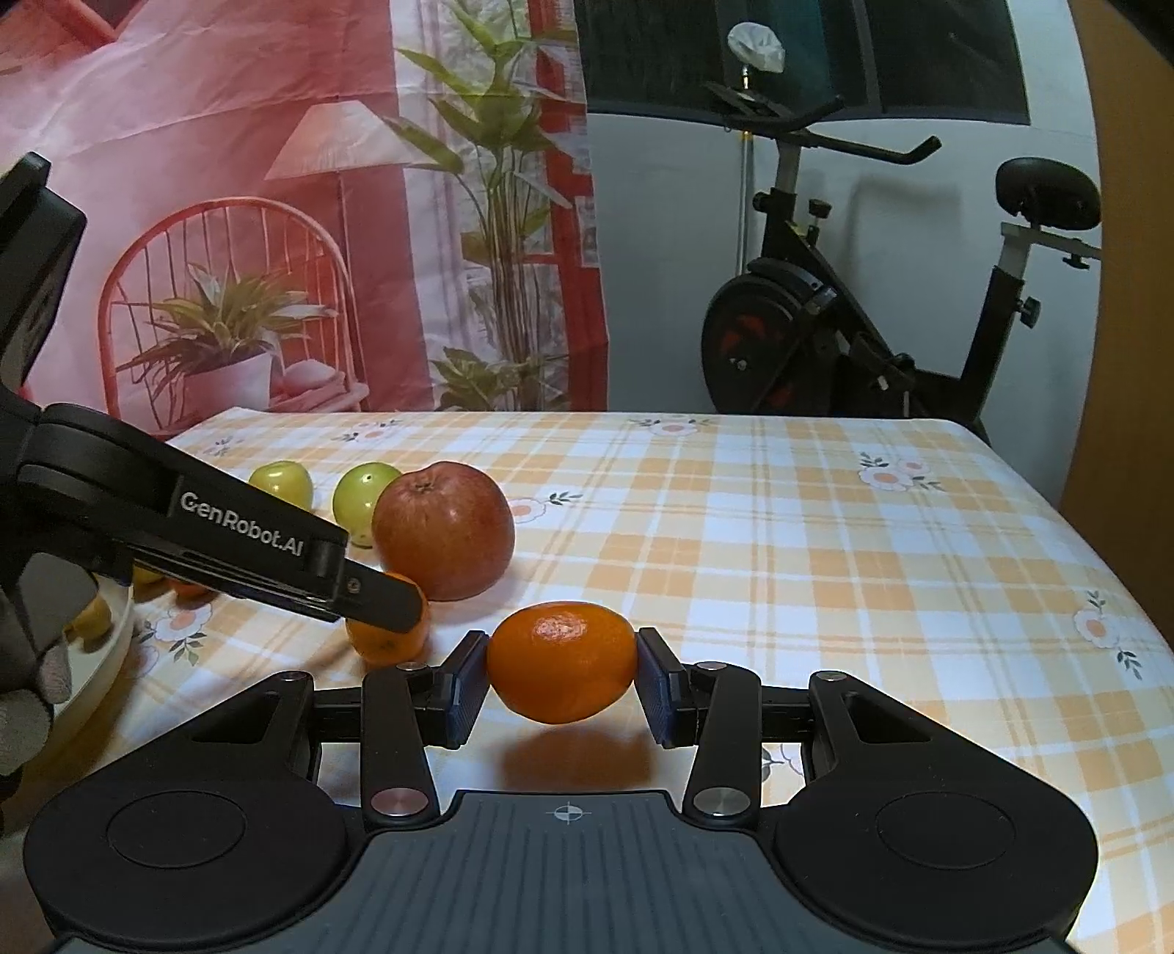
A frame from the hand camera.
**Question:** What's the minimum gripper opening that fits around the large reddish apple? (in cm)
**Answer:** 6.2

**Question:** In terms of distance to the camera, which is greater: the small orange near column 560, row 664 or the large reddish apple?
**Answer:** large reddish apple

